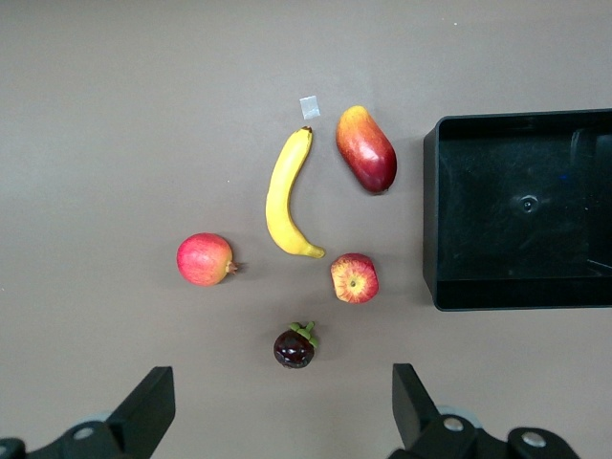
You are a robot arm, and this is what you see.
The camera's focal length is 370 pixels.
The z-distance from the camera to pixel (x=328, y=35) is 51.5 cm.
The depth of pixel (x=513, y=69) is 50.8 cm.
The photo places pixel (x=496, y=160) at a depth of 52.9 cm.
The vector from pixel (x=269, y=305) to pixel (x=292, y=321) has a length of 4.5 cm.
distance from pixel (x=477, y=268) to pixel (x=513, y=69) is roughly 28.5 cm
